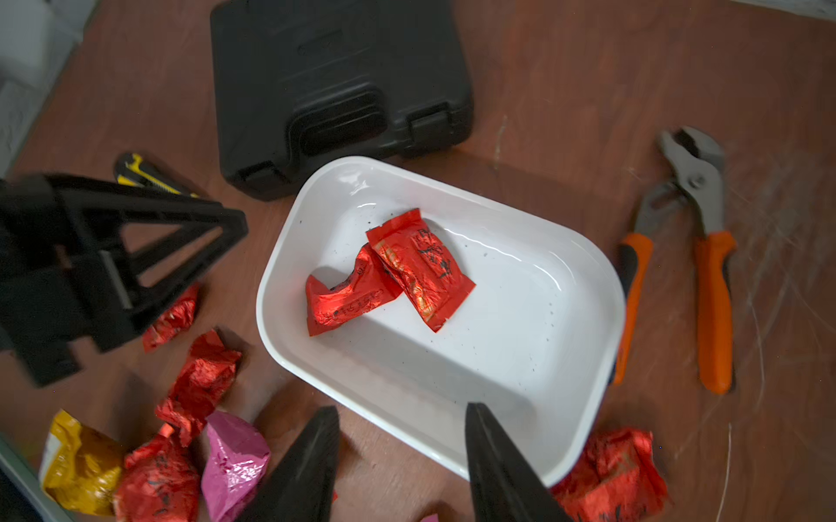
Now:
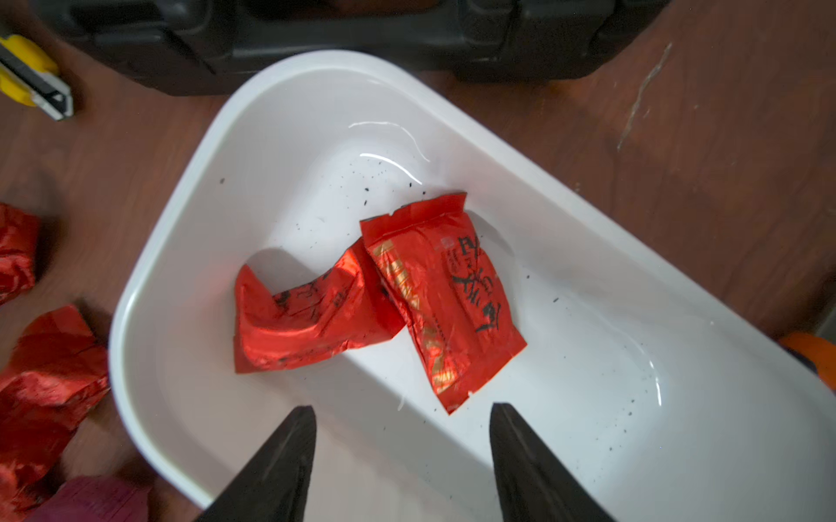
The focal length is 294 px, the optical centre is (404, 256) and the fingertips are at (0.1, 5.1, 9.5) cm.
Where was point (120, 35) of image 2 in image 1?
[256, 175]
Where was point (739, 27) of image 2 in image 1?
[536, 100]
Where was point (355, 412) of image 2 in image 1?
[382, 353]
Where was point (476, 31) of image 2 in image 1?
[399, 137]
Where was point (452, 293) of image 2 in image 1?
[420, 258]
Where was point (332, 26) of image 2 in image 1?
[339, 150]
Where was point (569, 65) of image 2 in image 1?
[450, 138]
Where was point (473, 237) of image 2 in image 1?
[426, 228]
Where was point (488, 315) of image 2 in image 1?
[443, 267]
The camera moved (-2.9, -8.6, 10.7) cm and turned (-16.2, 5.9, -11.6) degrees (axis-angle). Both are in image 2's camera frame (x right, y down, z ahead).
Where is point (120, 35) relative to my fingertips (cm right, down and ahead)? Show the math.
In image 1: (256, 175)
Lens distortion: small
Corrected for the turn = (256, 175) rotated by (16.2, -5.9, 11.6) degrees = (222, 26)
Parallax in x = 222 − 120 = 102 px
Pixels from centre = 222 − 404 = -182 px
Depth = (focal length × move right − pixels from centre × move ahead) / parallax = (294 × (-2.9) − (-182) × 10.7) / 102 = (-852.6 − (-1947.4)) / 102 = 1094.8 / 102 = 10.7 cm
Right of the camera ≈ -10.4 cm
Down from the camera ≈ -7.6 cm
Offset = (right, down, depth) − fingertips = (-10.4, -7.6, 10.7) − (0.1, 5.1, 9.5) = (-10.5, -12.7, 1.2) cm
Would closing now pinch that exact spot? no
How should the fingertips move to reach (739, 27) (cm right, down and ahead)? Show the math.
In image 1: (536, 100)
Lens distortion: small
Corrected for the turn = (536, 100) rotated by (16.2, -5.9, 11.6) degrees = (565, 19)
Parallax in x = 565 − 739 = -174 px
Pixels from centre = 565 − 404 = 161 px
Depth = (focal length × move right − pixels from centre × move ahead) / parallax = (294 × (-2.9) − 161 × 10.7) / (-174) = (-852.6 − 1722.7) / (-174) = -2575.3 / (-174) = 14.8 cm
Right of the camera ≈ 17.0 cm
Down from the camera ≈ -10.8 cm
Offset = (right, down, depth) − fingertips = (17.0, -10.8, 14.8) − (0.1, 5.1, 9.5) = (16.9, -15.9, 5.3) cm
Would closing now pinch that exact spot? no
